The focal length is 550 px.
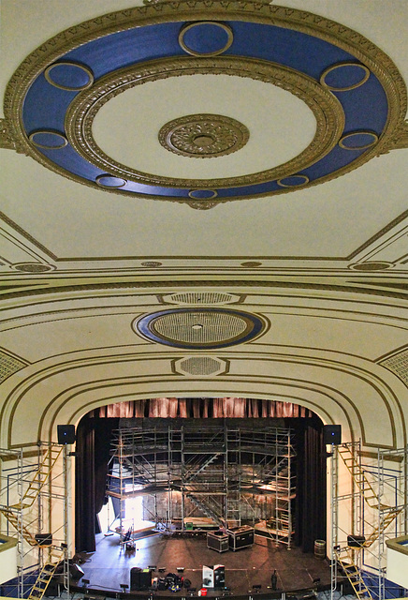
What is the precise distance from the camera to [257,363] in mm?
14188

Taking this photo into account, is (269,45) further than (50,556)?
No

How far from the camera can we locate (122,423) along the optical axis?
20.5m

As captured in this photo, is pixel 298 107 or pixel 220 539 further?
pixel 220 539

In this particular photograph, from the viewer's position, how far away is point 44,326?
1009 centimetres

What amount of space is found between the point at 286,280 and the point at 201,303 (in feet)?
6.55

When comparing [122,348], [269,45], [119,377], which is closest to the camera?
[269,45]

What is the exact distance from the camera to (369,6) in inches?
93.2

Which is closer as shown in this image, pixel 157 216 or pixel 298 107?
pixel 298 107

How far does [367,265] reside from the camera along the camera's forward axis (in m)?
6.82

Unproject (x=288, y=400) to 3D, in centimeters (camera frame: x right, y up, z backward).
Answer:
(264, -313, -1720)

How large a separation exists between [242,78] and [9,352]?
9.50m

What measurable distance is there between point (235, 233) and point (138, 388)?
38.2 feet

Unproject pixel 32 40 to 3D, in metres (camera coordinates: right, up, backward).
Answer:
(-0.80, 1.20, -2.56)

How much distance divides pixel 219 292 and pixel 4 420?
752 cm

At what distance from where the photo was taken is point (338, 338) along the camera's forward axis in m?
11.0

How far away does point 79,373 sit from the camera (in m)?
14.3

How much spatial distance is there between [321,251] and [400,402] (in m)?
7.87

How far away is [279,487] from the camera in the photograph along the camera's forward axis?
19891 millimetres

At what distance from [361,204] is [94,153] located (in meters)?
2.37

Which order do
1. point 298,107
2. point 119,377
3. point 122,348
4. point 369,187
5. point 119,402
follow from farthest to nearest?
point 119,402
point 119,377
point 122,348
point 369,187
point 298,107

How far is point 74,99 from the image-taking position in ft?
10.0

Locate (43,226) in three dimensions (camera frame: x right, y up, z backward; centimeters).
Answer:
(-153, 70, -526)
